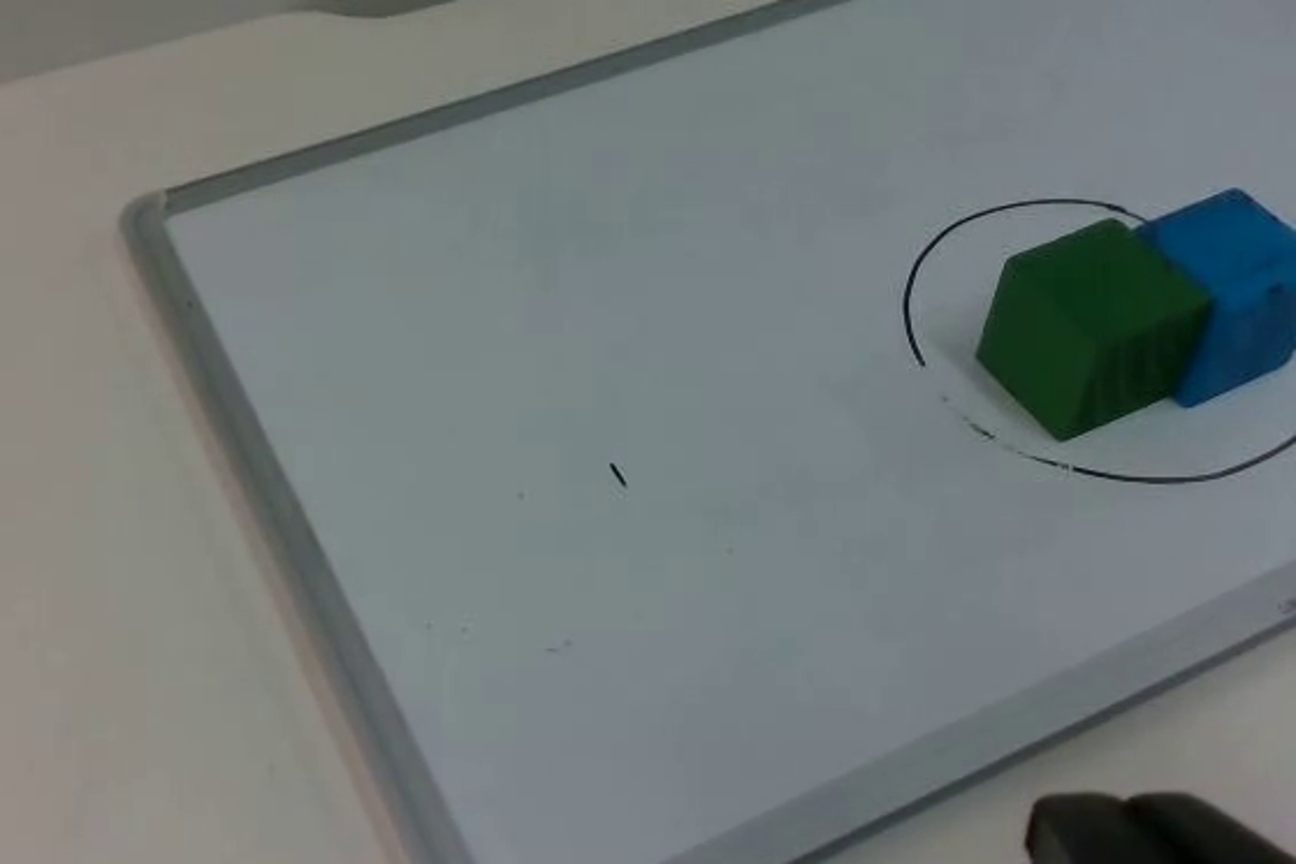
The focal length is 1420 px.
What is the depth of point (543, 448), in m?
0.519
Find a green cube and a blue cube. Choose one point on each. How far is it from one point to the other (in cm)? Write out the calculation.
Green cube: at (1093, 332), depth ≈ 47.7 cm
Blue cube: at (1220, 239), depth ≈ 50.1 cm
Gap in the image plane ≈ 6.4 cm
Depth gap = 50.1 − 47.7 = 2.4 cm
Straight-line distance = √(gap in the image plane² + depth gap²) = √(6.4² + 2.4²) = 6.8 cm
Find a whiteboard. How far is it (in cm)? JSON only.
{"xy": [680, 580], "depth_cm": 47.7}
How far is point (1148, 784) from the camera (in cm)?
42.7
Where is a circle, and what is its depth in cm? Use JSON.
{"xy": [1165, 445], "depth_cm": 50.9}
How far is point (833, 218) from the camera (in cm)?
59.7
